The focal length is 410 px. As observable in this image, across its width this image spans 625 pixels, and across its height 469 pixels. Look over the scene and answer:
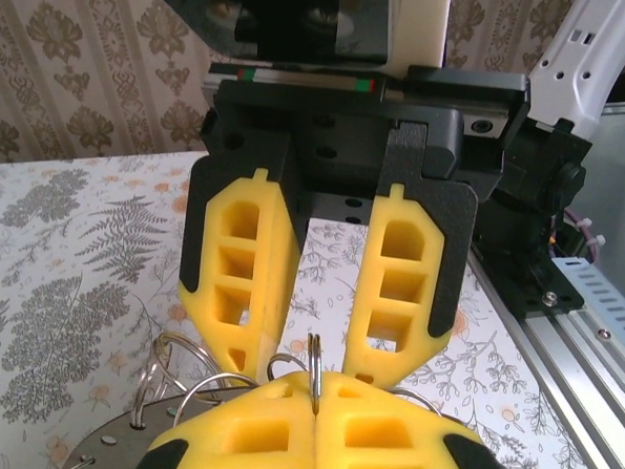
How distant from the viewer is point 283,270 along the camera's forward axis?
0.427ft

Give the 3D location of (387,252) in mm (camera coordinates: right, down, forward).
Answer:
(21, 5, 117)

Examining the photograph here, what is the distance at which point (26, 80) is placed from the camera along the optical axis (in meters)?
0.573

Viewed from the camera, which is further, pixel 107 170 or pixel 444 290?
pixel 107 170

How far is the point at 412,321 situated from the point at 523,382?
0.288 m

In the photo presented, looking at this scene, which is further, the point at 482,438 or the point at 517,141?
the point at 517,141

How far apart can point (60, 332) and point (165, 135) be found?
378 mm

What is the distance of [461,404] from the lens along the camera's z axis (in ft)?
1.037

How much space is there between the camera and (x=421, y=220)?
0.347 feet

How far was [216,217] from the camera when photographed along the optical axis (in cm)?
11.4

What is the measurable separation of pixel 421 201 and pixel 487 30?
2.088 feet

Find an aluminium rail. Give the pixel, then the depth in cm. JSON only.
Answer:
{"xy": [566, 336], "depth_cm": 36.6}

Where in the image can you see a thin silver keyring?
(314, 359)

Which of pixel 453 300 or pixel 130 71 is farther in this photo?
pixel 130 71

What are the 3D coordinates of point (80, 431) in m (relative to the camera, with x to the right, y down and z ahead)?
(-0.173, 0.147, 0.296)

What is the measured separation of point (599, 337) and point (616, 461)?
0.112m

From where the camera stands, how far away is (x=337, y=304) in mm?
392

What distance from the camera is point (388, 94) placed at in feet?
0.399

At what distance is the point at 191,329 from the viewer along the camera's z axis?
1.208 ft
